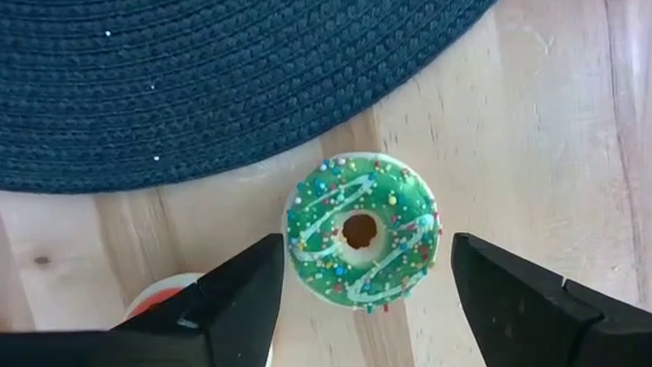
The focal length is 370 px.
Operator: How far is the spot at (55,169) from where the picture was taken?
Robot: 127 millimetres
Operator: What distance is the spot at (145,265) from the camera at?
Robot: 131 millimetres
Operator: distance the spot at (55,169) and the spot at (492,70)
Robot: 148 millimetres
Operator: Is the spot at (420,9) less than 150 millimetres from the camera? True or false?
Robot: True
